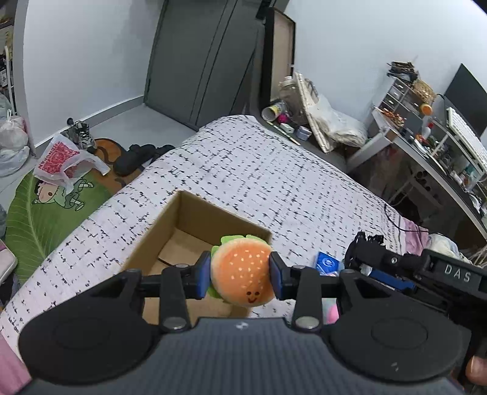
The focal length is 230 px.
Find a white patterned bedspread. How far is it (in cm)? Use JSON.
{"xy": [234, 163], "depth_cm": 54.4}
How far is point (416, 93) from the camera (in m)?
0.672
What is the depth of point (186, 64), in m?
1.185
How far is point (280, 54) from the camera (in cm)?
78.2
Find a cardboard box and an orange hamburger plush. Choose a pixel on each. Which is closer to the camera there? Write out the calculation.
Cardboard box: pixel (190, 225), depth ≈ 36.1 cm
Orange hamburger plush: pixel (240, 280), depth ≈ 12.6 cm
Comparison: 12.6 < 36.1
Closer: orange hamburger plush
